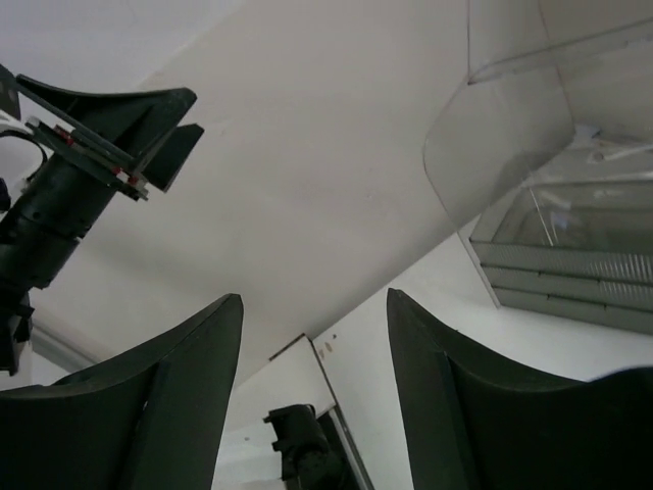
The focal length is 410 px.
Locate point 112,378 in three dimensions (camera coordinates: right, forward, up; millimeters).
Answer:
(-39, 73, -24)

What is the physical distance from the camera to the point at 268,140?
65.6 centimetres

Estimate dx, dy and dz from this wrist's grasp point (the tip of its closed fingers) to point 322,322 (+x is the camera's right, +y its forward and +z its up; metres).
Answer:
(-0.006, 0.699, -0.136)

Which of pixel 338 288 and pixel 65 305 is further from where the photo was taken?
pixel 338 288

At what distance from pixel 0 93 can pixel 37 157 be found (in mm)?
321

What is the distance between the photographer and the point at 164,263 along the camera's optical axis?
2.226 ft

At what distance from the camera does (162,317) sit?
719 mm

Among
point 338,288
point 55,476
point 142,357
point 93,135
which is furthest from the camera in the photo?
point 338,288

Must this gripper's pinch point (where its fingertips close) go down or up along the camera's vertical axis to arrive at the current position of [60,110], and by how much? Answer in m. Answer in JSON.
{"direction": "up", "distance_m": 0.119}

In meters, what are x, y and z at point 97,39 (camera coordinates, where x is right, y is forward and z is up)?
(-0.332, 0.572, 0.300)

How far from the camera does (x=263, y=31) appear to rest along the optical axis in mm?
589

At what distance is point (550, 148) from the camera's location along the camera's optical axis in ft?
2.813

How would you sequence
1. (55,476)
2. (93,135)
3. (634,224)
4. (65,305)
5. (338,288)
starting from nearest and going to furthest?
(55,476)
(93,135)
(634,224)
(65,305)
(338,288)

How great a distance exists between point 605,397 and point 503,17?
2.788ft

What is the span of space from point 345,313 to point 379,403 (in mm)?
233

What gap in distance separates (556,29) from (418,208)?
1.343ft

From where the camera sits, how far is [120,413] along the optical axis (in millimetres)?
63

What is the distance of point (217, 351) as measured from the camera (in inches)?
4.56

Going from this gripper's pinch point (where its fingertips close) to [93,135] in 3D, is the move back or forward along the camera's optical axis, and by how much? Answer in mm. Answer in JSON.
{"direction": "forward", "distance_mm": 148}

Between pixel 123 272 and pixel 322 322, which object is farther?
pixel 322 322

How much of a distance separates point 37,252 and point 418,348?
0.343m

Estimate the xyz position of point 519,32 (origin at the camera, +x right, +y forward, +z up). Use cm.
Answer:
(35.4, 73.7, 39.9)

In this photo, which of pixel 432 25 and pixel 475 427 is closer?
pixel 475 427

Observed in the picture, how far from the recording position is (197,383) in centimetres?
9.8

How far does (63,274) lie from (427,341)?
0.692 m

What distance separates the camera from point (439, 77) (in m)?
0.717

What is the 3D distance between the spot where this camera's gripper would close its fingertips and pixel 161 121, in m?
0.245
